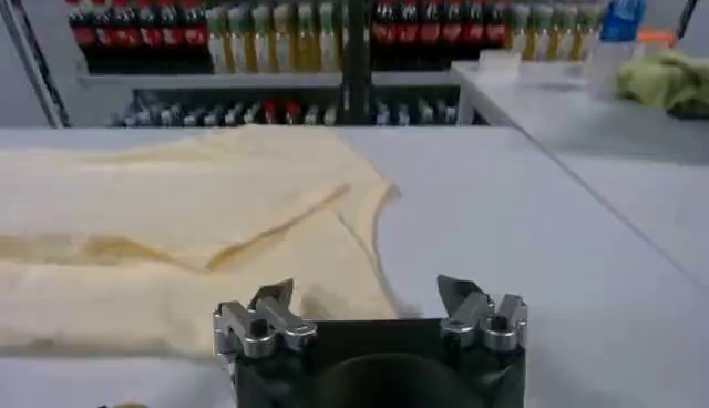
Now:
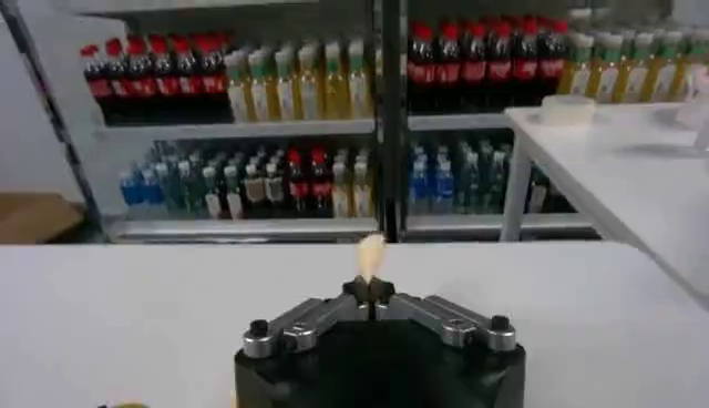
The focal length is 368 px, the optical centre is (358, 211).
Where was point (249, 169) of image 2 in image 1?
[228, 118]
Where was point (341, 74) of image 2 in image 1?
[313, 32]
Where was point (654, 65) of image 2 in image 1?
[580, 33]
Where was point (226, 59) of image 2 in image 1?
[207, 13]
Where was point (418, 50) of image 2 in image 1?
[381, 12]
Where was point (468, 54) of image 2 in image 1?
[424, 18]
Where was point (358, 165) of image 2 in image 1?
[327, 117]
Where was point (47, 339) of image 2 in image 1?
[95, 166]
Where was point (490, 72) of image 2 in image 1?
[443, 34]
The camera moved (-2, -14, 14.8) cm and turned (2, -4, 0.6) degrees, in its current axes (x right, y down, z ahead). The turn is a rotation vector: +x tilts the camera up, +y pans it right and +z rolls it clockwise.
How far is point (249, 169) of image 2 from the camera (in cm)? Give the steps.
In image 1: (228, 118)
Lens distortion: small
Without the rotation = (228, 118) rotated by (-2, 4, -0.6) degrees = (256, 135)
Disparity in y = 135 − 169 = -34 px
Pixels from centre = 135 − 211 = -76 px
Depth = (focal length × move down − pixels from centre × move ahead) ÷ disparity = (368 × (-14) − (-76) × 14.8) ÷ (-34) = (-5152 − (-1124.8)) ÷ (-34) = -4027.2 ÷ (-34) = 118.4 cm
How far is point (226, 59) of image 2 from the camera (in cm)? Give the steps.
In image 1: (207, 13)
Lens distortion: small
Without the rotation = (207, 13) rotated by (-2, 4, -0.6) degrees = (237, 35)
Disparity in y = 35 − 59 = -24 px
Pixels from centre = 35 − 211 = -176 px
Depth = (focal length × move down − pixels from centre × move ahead) ÷ disparity = (368 × (-14) − (-176) × 14.8) ÷ (-24) = (-5152 − (-2604.8)) ÷ (-24) = -2547.2 ÷ (-24) = 106.1 cm
